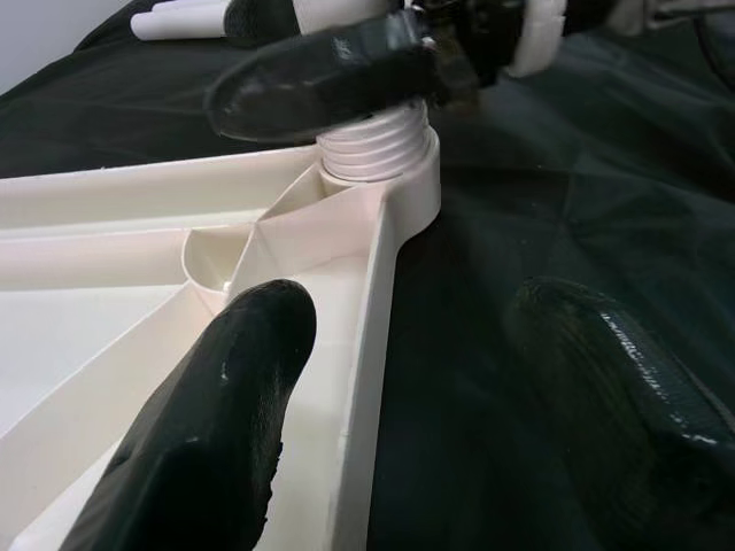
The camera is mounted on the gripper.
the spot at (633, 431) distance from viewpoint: 6.1cm.
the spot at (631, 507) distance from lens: 6.3cm.
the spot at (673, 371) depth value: 6.3cm.
